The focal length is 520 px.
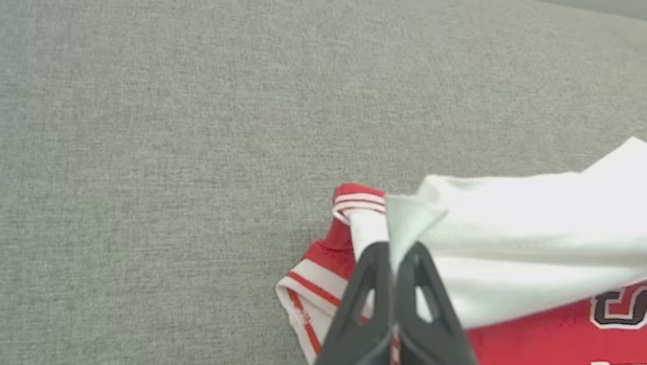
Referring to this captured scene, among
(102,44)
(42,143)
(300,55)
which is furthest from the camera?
(300,55)

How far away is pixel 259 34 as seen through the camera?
11.77 inches

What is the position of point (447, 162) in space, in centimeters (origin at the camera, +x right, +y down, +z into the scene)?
(6.7, -1.1, 27.5)

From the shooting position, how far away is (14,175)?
8.40 inches

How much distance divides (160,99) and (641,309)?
26.4 cm

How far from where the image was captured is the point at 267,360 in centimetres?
19.4

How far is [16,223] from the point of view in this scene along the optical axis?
0.202 meters

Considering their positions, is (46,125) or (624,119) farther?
(624,119)

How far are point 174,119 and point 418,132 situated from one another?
126mm

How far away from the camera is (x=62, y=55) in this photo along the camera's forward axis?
0.255m

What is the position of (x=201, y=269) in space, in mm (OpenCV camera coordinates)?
(-48, 35, 208)

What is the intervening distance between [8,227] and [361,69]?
192 millimetres

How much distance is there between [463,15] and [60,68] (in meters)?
0.264

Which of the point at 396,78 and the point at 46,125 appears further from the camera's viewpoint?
the point at 396,78

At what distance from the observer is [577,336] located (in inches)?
9.10

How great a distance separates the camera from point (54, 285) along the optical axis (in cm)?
19.2

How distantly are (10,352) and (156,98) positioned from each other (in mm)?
126

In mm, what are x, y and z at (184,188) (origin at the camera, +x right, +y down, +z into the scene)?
(-59, 3, 227)

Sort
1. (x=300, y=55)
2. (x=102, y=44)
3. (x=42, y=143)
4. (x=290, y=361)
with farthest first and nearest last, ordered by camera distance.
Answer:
(x=300, y=55) → (x=102, y=44) → (x=42, y=143) → (x=290, y=361)

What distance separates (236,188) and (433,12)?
0.712 feet

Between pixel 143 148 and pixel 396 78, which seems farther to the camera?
pixel 396 78

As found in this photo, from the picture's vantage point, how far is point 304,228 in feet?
0.752

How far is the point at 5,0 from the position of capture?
270 millimetres
